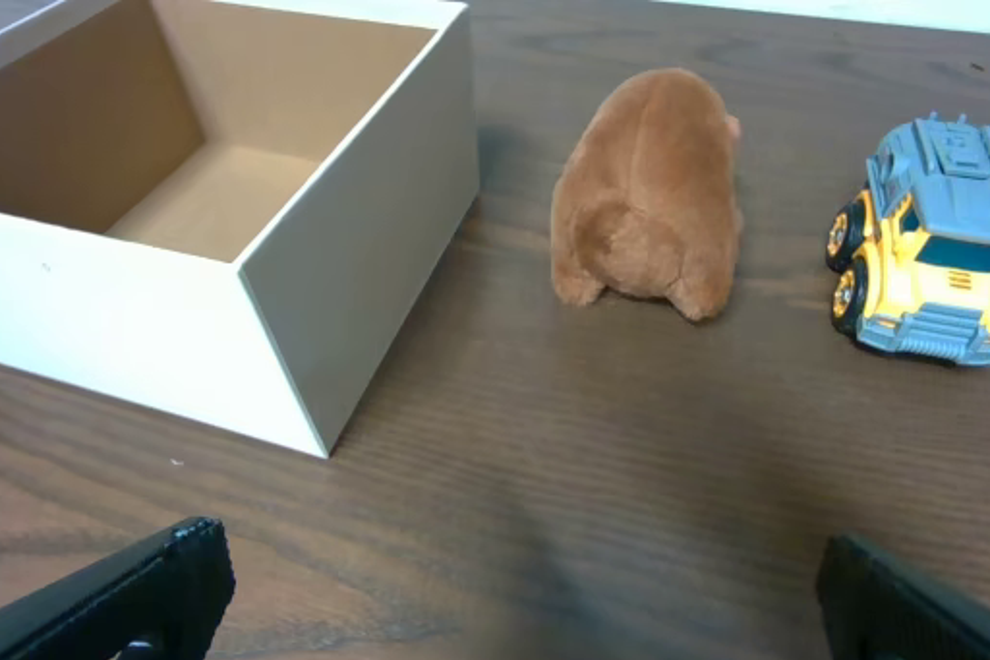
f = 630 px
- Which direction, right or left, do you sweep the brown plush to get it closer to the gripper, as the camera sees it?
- Left.
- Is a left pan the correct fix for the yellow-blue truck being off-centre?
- No.
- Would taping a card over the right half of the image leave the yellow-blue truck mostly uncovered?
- No.
